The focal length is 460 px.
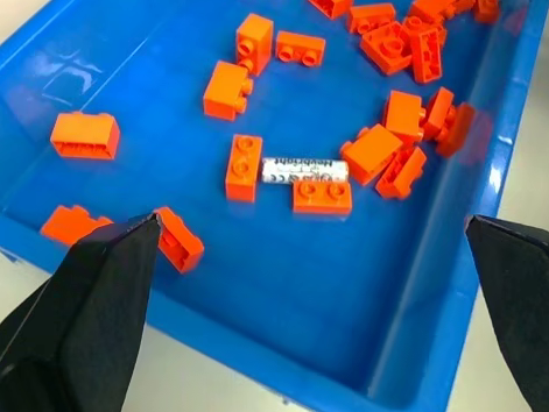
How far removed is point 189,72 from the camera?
276 millimetres

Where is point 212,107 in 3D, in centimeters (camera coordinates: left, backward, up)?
(3.4, -25.6, 5.5)

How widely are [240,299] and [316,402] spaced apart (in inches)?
3.08

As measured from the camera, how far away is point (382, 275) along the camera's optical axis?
0.733ft

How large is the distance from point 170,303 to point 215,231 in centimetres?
7.8

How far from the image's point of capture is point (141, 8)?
272 mm

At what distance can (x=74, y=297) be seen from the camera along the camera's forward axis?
6.7cm

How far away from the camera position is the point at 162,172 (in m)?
0.242

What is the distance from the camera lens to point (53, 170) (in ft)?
0.775

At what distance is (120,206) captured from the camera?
0.755 ft

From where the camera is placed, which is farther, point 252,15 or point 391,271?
point 252,15

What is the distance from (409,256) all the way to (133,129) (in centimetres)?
16.1

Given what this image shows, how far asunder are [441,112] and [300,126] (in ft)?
0.259

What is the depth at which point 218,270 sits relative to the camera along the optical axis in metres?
0.218

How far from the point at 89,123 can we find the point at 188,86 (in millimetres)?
63

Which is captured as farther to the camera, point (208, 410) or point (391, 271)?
point (391, 271)

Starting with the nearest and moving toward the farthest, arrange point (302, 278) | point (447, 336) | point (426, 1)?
point (447, 336), point (302, 278), point (426, 1)

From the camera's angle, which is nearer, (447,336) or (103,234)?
(103,234)

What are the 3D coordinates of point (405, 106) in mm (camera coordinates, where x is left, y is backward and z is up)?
(-73, -256, 56)

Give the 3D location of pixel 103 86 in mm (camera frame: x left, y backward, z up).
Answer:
(99, -265, 69)

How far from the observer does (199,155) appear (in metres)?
0.249

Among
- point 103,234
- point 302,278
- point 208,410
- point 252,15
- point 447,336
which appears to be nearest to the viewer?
point 103,234

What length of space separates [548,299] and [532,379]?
15mm
